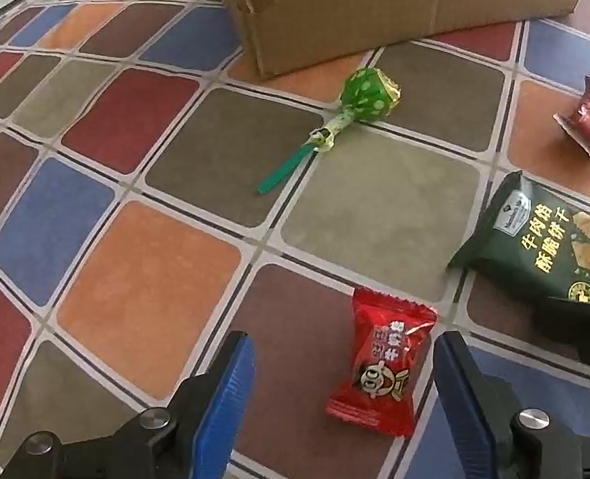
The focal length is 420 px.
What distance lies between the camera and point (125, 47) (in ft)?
0.824

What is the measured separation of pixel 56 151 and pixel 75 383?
0.444 feet

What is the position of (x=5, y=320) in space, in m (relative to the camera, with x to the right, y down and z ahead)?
(-0.142, 0.039, 0.163)

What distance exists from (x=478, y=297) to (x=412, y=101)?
0.101 m

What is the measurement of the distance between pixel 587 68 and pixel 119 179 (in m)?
0.269

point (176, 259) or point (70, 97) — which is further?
point (70, 97)

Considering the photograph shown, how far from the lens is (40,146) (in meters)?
0.216

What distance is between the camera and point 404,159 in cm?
17.0

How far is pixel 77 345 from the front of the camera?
0.497 feet

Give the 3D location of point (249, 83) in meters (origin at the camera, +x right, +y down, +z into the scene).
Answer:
(-0.025, -0.082, 0.207)

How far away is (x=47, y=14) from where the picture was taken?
1.073ft

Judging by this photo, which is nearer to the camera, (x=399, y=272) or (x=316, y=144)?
(x=399, y=272)

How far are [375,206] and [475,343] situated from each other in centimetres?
6.6

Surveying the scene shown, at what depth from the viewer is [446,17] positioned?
0.196m

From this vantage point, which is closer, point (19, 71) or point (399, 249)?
point (399, 249)

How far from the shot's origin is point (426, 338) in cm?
13.3

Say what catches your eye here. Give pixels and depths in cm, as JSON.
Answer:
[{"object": "small red candy packet", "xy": [384, 363], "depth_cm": 11.9}, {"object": "checked tablecloth", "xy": [115, 289], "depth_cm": 16.1}, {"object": "cracker pack", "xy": [566, 249], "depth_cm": 12.6}]

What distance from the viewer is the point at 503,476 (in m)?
0.060
